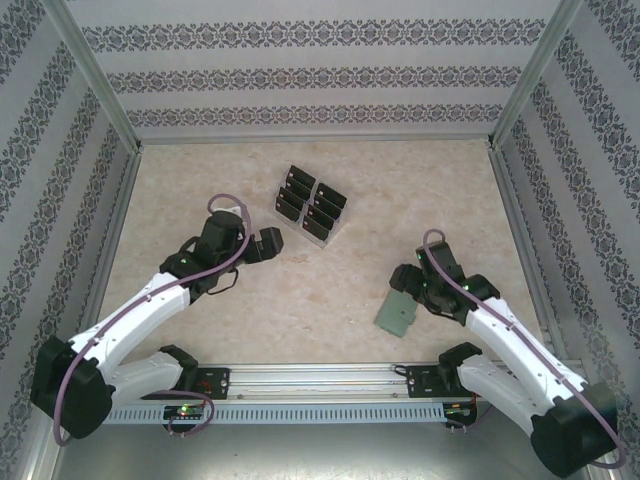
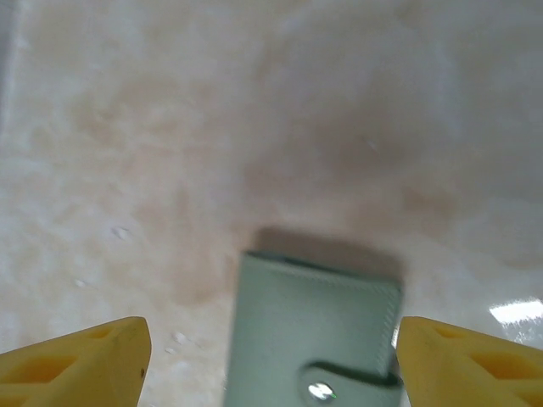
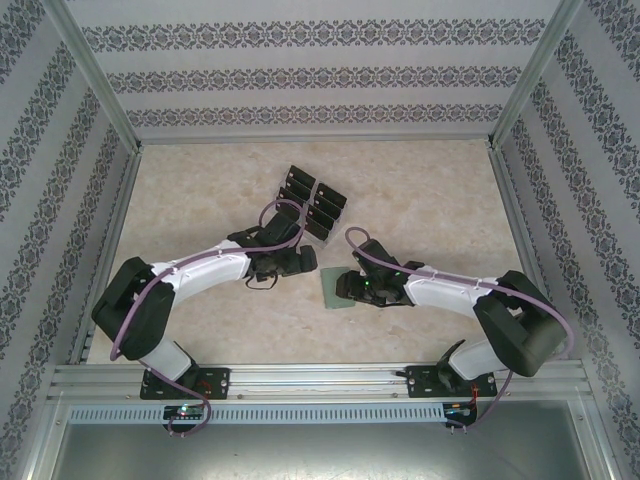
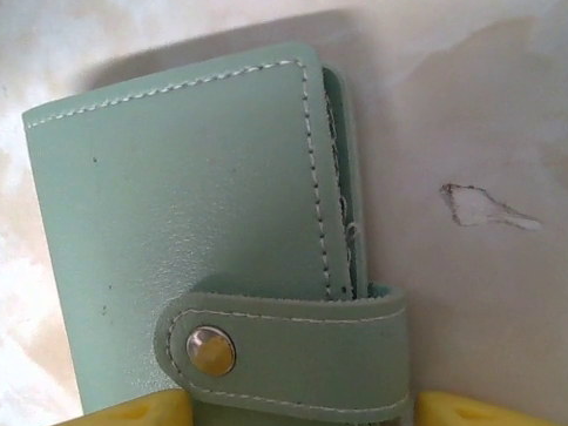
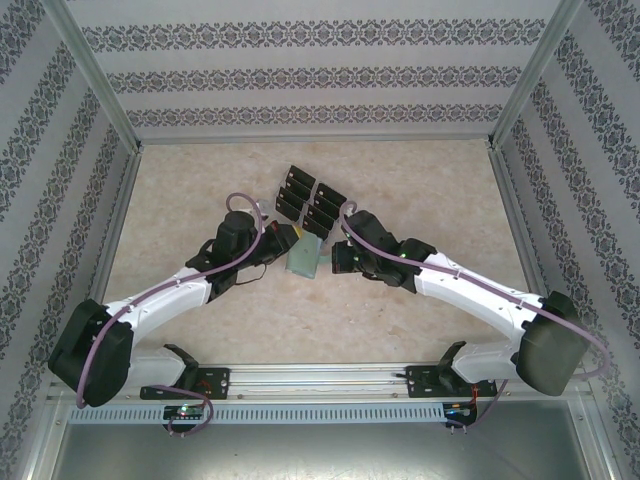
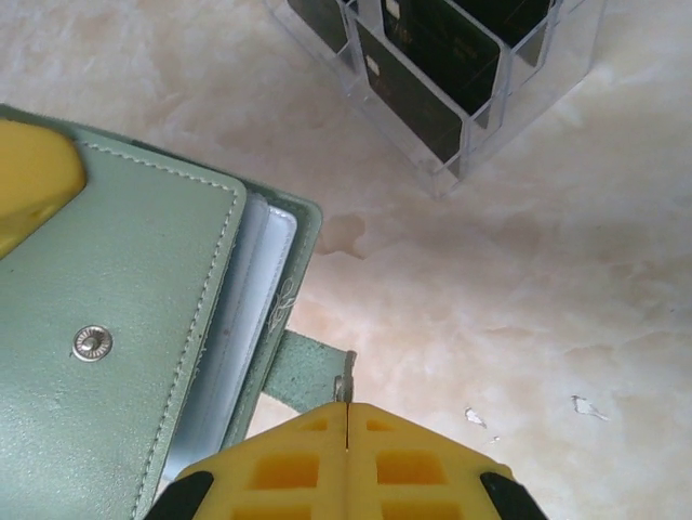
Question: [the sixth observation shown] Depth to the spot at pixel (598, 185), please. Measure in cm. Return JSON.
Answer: {"estimate_cm": 21.4}

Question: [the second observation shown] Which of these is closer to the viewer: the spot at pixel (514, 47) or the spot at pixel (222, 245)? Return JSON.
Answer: {"estimate": "spot at pixel (514, 47)"}

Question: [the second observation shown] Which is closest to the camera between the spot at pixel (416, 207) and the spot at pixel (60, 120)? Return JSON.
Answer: {"estimate": "spot at pixel (416, 207)"}

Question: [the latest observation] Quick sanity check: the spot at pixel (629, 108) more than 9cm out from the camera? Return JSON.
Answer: {"estimate": true}

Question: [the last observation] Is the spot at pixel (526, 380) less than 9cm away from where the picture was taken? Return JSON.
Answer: {"estimate": false}

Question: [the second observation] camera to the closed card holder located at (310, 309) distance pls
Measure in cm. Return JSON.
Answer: {"estimate_cm": 15.3}

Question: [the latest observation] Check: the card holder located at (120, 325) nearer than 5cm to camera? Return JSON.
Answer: {"estimate": false}

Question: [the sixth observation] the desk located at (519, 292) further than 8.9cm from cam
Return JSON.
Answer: {"estimate": true}

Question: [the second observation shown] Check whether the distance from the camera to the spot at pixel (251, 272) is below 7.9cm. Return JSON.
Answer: {"estimate": false}

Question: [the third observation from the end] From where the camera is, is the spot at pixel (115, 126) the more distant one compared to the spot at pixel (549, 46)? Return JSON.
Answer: {"estimate": true}

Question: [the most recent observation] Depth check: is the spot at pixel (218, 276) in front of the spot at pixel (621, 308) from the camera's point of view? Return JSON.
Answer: {"estimate": true}

